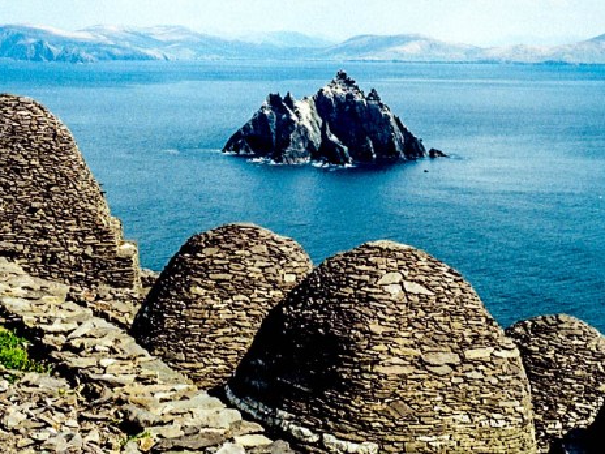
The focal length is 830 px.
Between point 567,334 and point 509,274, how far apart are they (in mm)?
60313

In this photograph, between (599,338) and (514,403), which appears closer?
(514,403)

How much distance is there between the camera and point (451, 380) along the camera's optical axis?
14.3m

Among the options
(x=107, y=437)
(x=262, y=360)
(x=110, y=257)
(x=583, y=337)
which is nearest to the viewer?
(x=107, y=437)

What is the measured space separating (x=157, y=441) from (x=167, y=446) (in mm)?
201

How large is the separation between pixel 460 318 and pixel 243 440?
173 inches

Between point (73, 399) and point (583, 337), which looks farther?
point (583, 337)

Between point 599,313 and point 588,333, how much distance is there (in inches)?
2040

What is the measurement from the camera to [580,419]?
64.2 ft

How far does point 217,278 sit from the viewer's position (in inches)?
689

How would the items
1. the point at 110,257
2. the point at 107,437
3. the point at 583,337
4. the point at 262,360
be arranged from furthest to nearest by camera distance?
1. the point at 110,257
2. the point at 583,337
3. the point at 262,360
4. the point at 107,437

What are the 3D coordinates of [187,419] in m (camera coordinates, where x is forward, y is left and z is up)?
(13.77, 1.91, -3.18)

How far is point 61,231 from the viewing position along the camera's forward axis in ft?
77.0

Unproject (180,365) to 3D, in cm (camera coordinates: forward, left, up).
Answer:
(1729, 253, -289)

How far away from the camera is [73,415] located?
13354 millimetres

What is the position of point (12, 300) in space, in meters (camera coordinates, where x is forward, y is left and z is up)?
(19.22, 6.68, -1.70)

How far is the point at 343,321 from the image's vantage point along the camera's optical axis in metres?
14.4

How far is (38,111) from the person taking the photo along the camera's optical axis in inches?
968

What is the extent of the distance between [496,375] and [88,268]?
43.2 feet

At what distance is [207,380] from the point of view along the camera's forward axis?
17398mm

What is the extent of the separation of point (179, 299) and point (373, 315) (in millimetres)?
4884

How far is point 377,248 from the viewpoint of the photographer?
15181mm

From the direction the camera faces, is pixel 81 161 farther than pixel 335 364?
Yes
